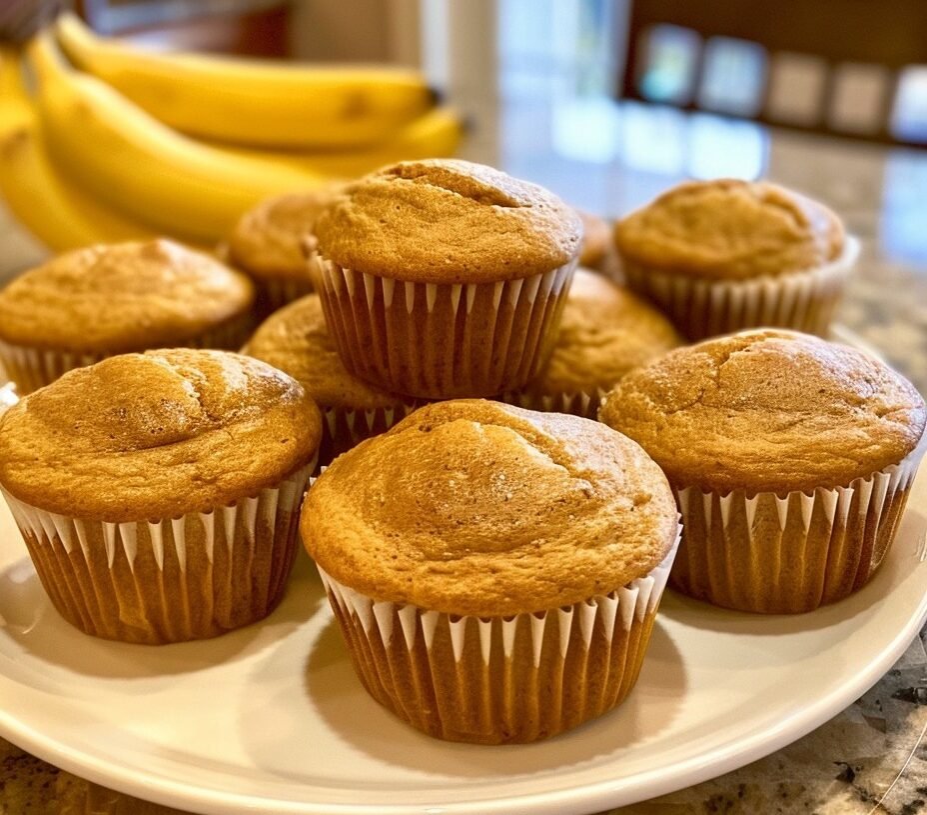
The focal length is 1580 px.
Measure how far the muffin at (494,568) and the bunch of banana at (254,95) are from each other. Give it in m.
0.406
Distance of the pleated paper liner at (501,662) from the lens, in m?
0.309
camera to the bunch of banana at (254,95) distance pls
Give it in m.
0.663
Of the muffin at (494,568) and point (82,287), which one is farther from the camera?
point (82,287)
